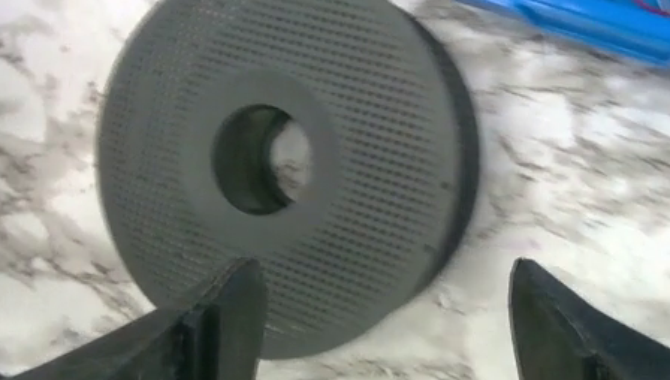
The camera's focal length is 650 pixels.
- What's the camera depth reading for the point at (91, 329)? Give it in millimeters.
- 460 millimeters.
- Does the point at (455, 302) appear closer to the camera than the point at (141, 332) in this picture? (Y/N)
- N.
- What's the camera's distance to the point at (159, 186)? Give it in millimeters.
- 350 millimeters.
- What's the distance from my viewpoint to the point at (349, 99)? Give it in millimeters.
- 305 millimeters.
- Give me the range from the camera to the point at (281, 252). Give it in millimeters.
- 324 millimeters.
